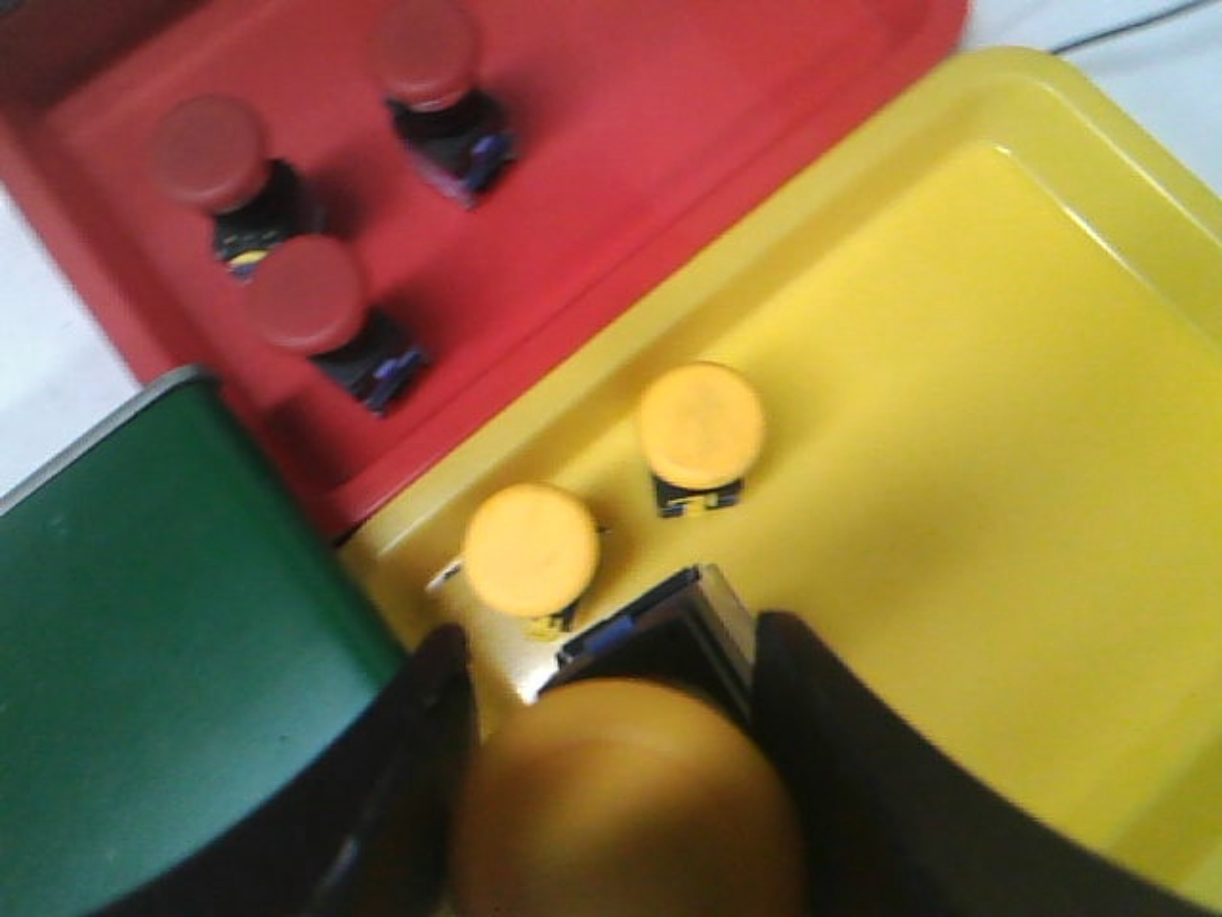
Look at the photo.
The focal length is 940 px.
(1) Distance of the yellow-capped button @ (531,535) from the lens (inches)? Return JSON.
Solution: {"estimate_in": 10.4}
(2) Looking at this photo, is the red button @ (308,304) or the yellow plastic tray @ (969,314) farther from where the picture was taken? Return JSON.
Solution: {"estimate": "yellow plastic tray"}
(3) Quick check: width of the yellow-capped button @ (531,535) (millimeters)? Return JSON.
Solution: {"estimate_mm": 38}
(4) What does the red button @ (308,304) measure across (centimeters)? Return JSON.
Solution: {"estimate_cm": 3.5}
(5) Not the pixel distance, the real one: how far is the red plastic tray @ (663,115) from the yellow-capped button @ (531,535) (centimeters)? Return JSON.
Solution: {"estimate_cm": 19.7}
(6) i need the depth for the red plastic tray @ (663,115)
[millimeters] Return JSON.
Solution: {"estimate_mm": 377}
